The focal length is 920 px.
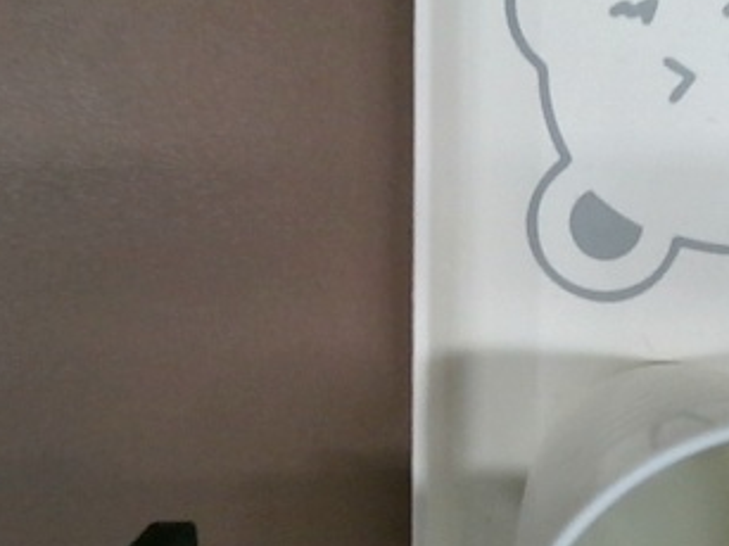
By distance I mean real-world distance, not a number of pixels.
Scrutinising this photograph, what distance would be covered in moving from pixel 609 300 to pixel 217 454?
0.087m

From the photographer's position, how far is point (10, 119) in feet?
0.651

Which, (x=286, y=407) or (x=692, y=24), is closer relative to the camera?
(x=692, y=24)

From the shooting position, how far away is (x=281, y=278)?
0.641ft

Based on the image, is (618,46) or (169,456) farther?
(169,456)

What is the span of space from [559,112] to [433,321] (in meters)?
0.049

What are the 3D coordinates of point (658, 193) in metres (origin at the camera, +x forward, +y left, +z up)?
(0.180, -0.060, 0.016)

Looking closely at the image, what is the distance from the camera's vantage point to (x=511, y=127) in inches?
7.18

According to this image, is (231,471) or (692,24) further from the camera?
(231,471)

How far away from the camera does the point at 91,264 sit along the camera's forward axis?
7.86 inches

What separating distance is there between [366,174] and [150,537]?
80mm

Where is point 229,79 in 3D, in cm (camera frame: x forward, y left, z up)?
(19.2, 2.7, 3.9)

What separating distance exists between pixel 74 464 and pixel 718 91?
153 mm

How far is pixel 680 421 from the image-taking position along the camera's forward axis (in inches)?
6.12

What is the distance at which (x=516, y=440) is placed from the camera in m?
0.188

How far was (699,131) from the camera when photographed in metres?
0.178

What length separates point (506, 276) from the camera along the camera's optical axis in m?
0.186

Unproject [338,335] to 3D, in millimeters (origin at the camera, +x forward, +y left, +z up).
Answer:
(195, 5, -13)

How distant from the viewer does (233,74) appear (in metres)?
0.192

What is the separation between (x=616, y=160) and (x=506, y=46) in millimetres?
32

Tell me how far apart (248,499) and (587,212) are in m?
0.092
